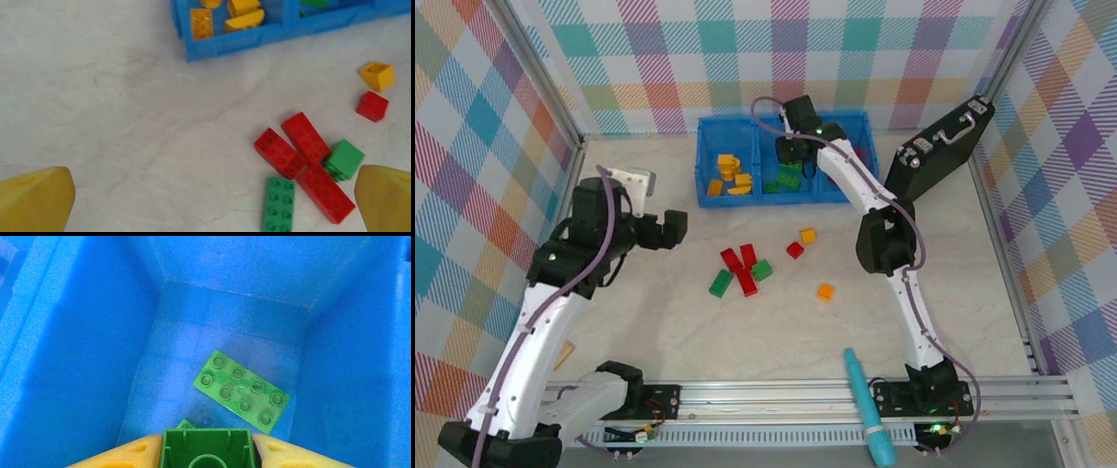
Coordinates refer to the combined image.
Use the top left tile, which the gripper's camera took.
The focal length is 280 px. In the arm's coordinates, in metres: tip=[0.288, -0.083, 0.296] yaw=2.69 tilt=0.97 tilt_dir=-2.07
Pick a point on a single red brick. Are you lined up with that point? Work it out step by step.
Single red brick: at (372, 106)
Going straight down, the gripper lands at: (197, 219)
Gap right in the picture ≈ 0.244 m
Gap up in the picture ≈ 0.137 m
Picture right, in the arm's axes = (cos(yaw), sin(yaw)) = (cos(2.69), sin(2.69)) = (-0.900, 0.436)
Picture up, in the arm's axes = (-sin(yaw), cos(yaw)) = (-0.436, -0.900)
Move = gap right × picture right + gap up × picture up = 0.244 × (-0.900, 0.436) + 0.137 × (-0.436, -0.900) = (-0.279, -0.017) m
Target = tip + move = (0.288, -0.083) + (-0.279, -0.017) = (0.009, -0.100) m
Distance to move = √((-0.279)² + (-0.017)²) = 0.280 m
Lined up (within 0.02 m)? 0.280 ≥ 0.02, so no
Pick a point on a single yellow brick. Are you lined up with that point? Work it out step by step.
Single yellow brick: at (376, 76)
Going straight down, the gripper lands at: (197, 219)
Gap right in the picture ≈ 0.256 m
Gap up in the picture ≈ 0.180 m
Picture right, in the arm's axes = (cos(yaw), sin(yaw)) = (cos(2.69), sin(2.69)) = (-0.900, 0.436)
Picture up, in the arm's axes = (-sin(yaw), cos(yaw)) = (-0.436, -0.900)
Move = gap right × picture right + gap up × picture up = 0.256 × (-0.900, 0.436) + 0.180 × (-0.436, -0.900) = (-0.309, -0.050) m
Target = tip + move = (0.288, -0.083) + (-0.309, -0.050) = (-0.021, -0.133) m
Distance to move = √((-0.309)² + (-0.050)²) = 0.313 m
Lined up (within 0.02 m)? 0.313 ≥ 0.02, so no
